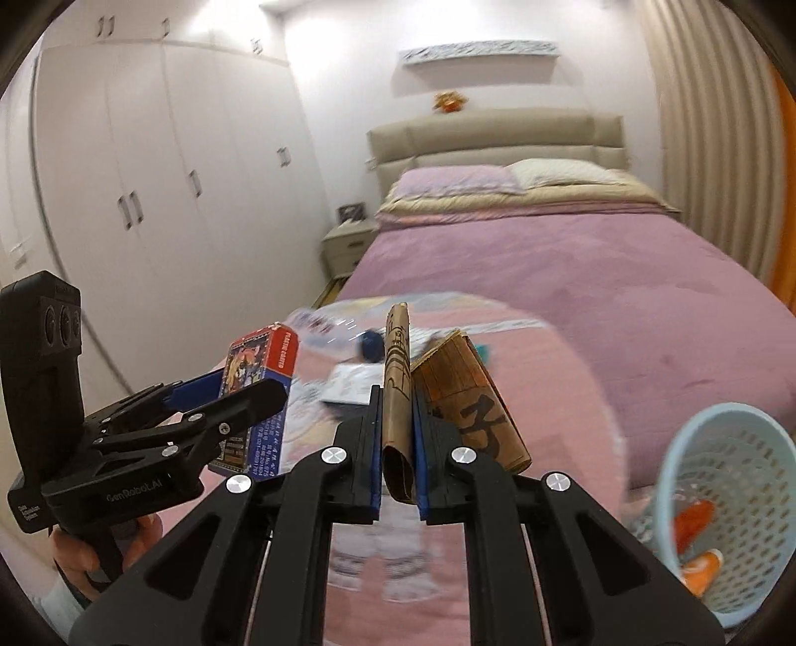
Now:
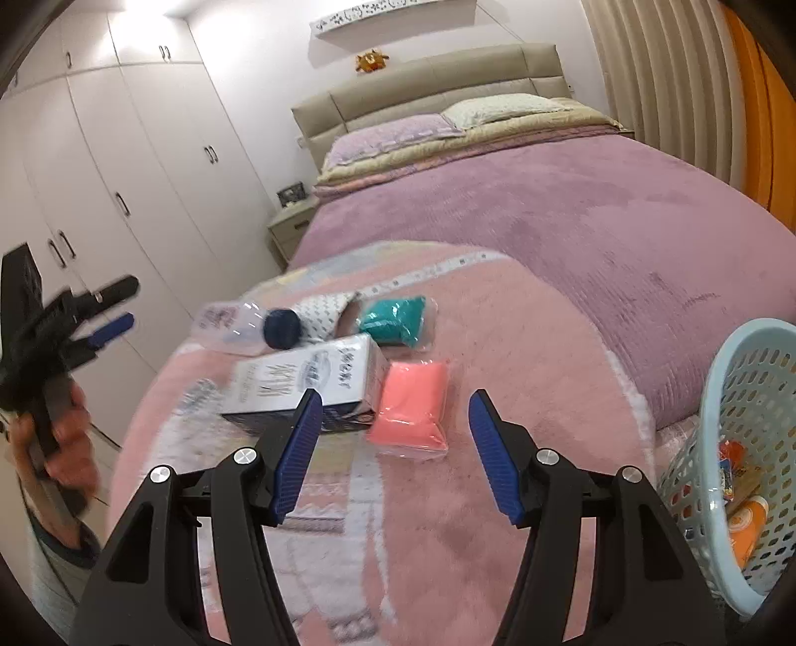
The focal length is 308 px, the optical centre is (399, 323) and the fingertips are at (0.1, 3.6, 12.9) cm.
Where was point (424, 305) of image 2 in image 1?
[486, 351]
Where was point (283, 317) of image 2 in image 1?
[376, 337]
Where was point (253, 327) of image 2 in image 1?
[347, 339]
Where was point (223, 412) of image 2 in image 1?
[325, 400]
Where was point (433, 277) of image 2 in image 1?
[494, 332]
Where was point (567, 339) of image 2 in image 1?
[581, 397]
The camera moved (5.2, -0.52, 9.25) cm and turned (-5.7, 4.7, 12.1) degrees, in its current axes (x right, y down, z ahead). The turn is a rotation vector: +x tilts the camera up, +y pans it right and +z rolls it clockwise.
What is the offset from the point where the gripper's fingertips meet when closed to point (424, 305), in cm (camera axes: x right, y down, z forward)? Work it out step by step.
Same point in image 1: (486, 351)
Lens distortion: too large to triangulate
Depth by eye ≈ 25.0 cm
Right of the camera = (x - centre x) · depth / focal length = (424 - 399) · 25.0 / 308 = 2.0 cm
Down from the camera = (y - centre y) · depth / focal length = (305 - 323) · 25.0 / 308 = -1.5 cm
From the fingertips = (right, down, depth) - fingertips = (2.0, -1.5, 25.0) - (0.1, 3.6, 12.9) = (1.9, -5.1, 12.1) cm
If I closed now, would that point be between the fingertips? no
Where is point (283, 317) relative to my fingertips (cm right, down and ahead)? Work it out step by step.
Same point in image 1: (376, 337)
Lens distortion: too large to triangulate
Depth by eye ≈ 27.1 cm
Right of the camera ≈ -10.7 cm
Down from the camera ≈ -0.6 cm
From the fingertips = (right, down, depth) - fingertips = (-10.7, -0.6, 27.1) - (0.1, 3.6, 12.9) = (-10.8, -4.2, 14.2) cm
If I closed now, would that point be between the fingertips? no
